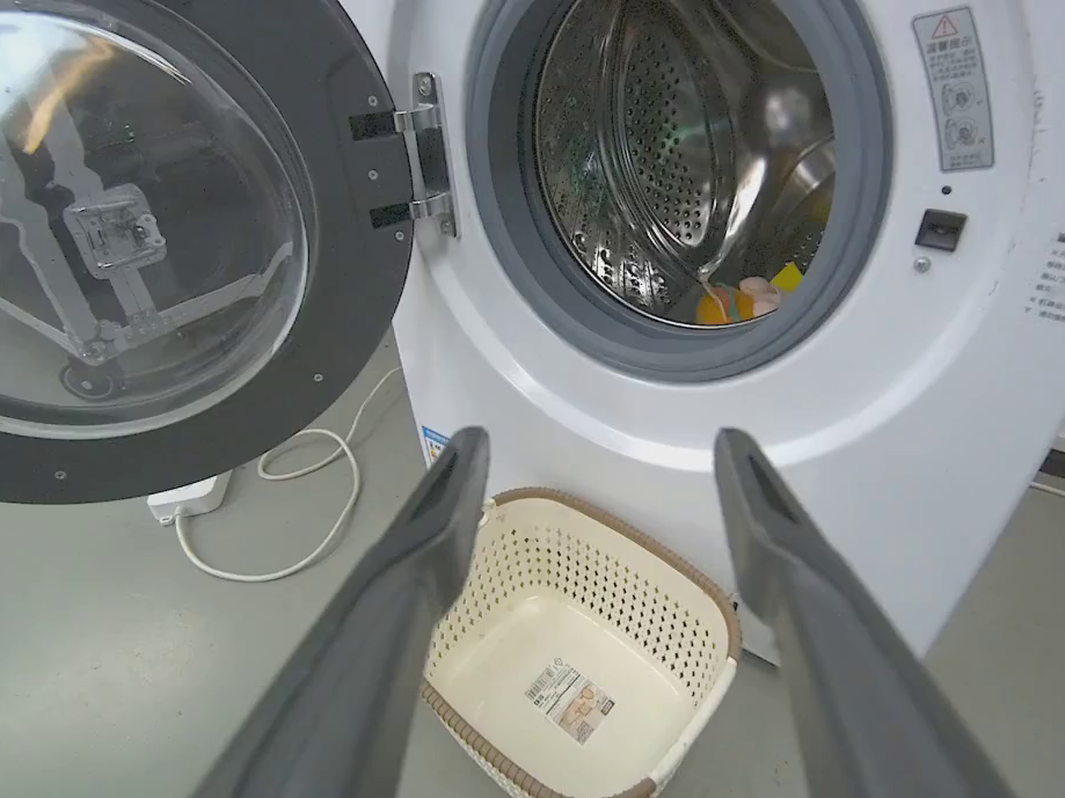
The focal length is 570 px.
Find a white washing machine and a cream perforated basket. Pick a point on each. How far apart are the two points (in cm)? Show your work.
White washing machine: at (777, 218), depth: about 74.5 cm
Cream perforated basket: at (585, 646), depth: about 63.4 cm
Offset in the image plane: about 57.8 cm
Depth offset = 74.5 - 63.4 = 11.1 cm
Total distance = sqrt(offset in the image plane^2 + depth offset^2) = sqrt(57.8^2 + 11.1^2) = 58.9 cm
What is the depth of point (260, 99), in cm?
39.7
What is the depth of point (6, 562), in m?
0.76
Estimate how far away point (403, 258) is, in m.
0.53
